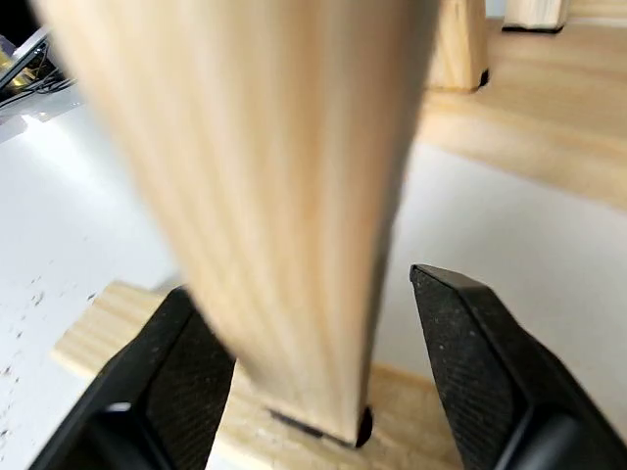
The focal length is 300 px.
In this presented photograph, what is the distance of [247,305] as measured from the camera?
57 mm

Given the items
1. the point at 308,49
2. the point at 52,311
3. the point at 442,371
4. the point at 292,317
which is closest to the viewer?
the point at 308,49

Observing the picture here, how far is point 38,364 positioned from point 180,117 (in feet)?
0.52

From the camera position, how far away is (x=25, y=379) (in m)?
0.13

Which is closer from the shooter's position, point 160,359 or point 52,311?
point 160,359

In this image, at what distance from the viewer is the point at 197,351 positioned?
6.6 cm

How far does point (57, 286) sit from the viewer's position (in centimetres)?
16.7

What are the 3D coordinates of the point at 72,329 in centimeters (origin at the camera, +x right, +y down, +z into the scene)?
(-11.7, 3.5, 13.9)

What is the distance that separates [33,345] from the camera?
14.1cm

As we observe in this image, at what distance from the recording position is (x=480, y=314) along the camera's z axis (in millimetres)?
63

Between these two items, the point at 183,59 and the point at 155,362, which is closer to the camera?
the point at 183,59

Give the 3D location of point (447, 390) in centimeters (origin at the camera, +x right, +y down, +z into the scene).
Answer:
(3.1, 3.4, 7.4)

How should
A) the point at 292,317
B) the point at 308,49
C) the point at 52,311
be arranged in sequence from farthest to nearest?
the point at 52,311 > the point at 292,317 > the point at 308,49

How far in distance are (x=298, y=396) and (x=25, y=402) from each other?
133 millimetres

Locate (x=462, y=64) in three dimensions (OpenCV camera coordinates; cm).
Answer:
(8.2, -11.2, 17.5)

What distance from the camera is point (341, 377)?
6.2 cm

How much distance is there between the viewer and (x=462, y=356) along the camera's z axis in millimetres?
66

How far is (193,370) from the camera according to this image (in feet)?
0.21

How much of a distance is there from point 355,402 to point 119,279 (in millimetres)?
149

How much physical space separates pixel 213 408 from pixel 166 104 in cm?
6.7

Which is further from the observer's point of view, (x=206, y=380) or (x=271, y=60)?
(x=206, y=380)

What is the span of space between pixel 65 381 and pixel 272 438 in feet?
0.34

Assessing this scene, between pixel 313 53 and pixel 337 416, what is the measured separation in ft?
0.25
